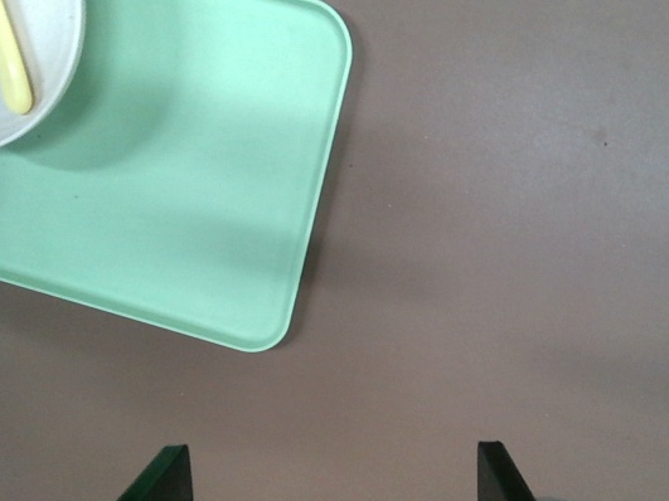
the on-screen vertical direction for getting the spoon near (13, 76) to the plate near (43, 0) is up
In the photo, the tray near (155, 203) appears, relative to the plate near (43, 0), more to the right.
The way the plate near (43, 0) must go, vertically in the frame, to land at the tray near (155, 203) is down.
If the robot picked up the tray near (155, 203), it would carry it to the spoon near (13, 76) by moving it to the left in the frame.
